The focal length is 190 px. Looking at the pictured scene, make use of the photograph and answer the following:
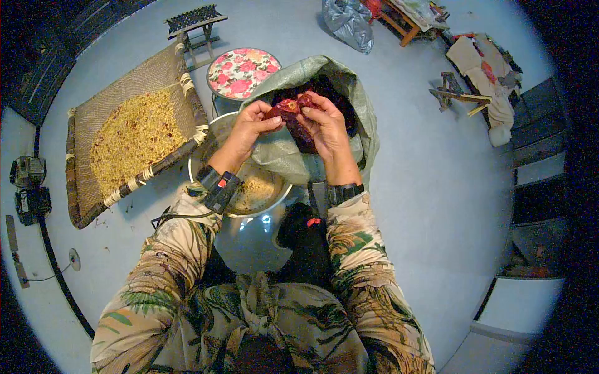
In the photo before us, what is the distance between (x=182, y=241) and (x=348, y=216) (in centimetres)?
28.7

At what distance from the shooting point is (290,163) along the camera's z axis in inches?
17.84

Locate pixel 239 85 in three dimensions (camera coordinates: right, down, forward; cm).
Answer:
(-16.5, -35.1, 59.6)

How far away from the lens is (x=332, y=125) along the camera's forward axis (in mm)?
312

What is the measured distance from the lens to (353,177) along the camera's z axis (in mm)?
326

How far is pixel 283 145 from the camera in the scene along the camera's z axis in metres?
0.503

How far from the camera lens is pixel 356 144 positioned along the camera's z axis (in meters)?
0.559

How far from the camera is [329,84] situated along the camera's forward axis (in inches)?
18.35

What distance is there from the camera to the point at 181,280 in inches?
8.93

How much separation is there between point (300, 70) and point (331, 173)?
0.275m

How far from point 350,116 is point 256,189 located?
48.6 centimetres

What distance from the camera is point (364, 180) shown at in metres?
0.803

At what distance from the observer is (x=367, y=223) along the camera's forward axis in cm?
31.6

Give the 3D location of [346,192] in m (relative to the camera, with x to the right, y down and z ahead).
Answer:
(0.105, 0.014, 0.328)

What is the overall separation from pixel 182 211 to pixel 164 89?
0.492 m

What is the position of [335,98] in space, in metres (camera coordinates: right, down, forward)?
(0.140, -0.250, 0.499)
